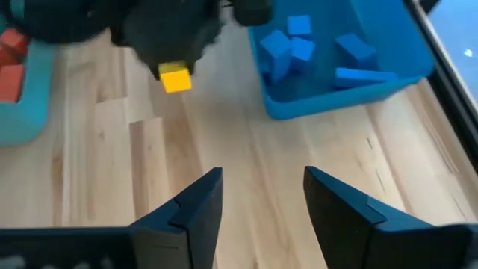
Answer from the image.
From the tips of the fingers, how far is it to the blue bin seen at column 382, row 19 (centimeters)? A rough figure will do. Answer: About 32 centimeters from the blue bin seen at column 382, row 19.
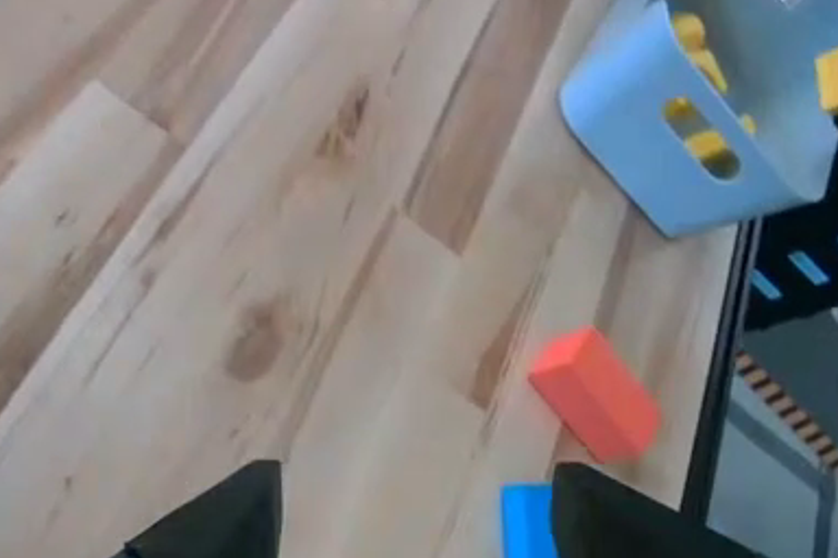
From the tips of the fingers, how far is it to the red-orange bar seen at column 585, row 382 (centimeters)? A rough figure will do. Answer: About 24 centimeters from the red-orange bar seen at column 585, row 382.
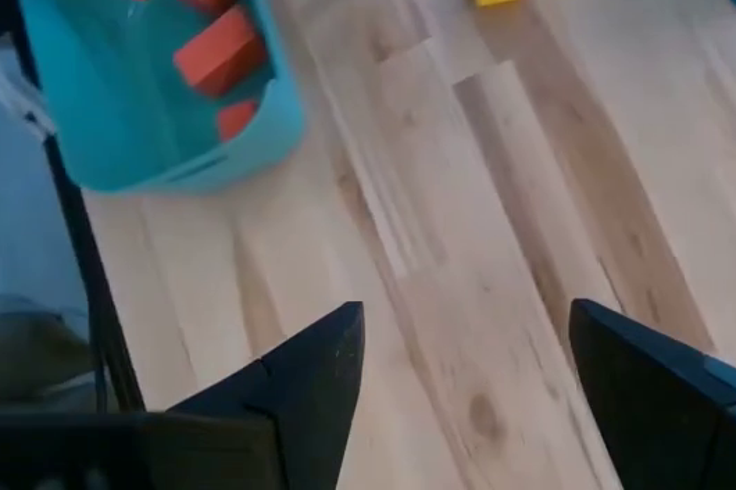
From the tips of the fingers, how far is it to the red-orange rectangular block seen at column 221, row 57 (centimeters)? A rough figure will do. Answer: About 29 centimeters from the red-orange rectangular block seen at column 221, row 57.
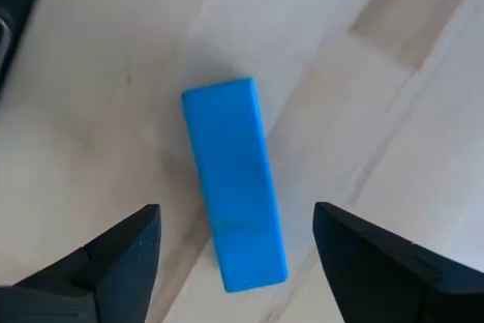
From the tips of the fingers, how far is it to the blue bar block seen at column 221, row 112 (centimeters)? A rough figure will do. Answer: About 3 centimeters from the blue bar block seen at column 221, row 112.
